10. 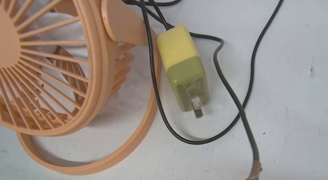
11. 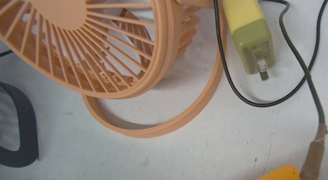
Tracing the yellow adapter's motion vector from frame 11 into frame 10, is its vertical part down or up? down
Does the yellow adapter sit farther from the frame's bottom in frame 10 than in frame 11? no
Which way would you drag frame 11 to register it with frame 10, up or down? down
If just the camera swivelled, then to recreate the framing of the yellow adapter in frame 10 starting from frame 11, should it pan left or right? right
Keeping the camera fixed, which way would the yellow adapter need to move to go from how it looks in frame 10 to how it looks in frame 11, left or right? right
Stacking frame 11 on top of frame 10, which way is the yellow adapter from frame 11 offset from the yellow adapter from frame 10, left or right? right
